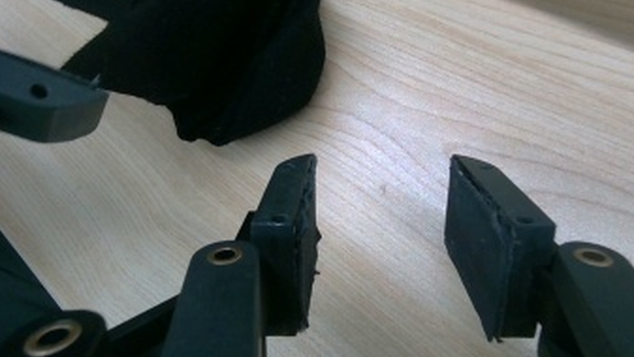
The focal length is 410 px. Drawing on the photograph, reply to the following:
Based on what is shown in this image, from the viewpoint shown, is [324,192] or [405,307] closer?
[405,307]

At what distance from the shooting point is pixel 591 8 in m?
0.14

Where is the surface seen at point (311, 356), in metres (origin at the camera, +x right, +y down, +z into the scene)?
(-0.002, 0.057, 0.134)

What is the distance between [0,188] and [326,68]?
0.16 meters

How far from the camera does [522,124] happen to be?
13.4cm

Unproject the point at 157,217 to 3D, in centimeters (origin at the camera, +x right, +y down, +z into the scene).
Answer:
(-6.4, 1.5, 16.9)

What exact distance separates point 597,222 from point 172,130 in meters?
0.16

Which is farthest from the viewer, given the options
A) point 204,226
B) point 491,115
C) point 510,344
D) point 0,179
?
point 0,179

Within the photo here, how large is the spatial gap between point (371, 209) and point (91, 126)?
8.7 centimetres

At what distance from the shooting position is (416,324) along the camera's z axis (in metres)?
0.13

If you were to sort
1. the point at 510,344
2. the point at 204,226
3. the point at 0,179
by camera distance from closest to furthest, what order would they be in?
1. the point at 510,344
2. the point at 204,226
3. the point at 0,179

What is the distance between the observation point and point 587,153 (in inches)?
4.93

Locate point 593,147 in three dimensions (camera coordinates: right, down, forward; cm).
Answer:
(9.0, -1.0, 12.5)

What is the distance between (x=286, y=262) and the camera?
0.06 meters

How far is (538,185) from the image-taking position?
0.13 meters

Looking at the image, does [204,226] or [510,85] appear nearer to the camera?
[510,85]

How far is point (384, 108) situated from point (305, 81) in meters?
0.03

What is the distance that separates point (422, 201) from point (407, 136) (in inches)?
0.99

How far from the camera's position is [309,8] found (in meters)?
0.16

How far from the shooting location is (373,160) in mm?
148

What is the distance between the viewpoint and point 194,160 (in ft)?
0.56

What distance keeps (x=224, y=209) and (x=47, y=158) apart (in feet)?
0.33

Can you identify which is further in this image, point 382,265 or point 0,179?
point 0,179
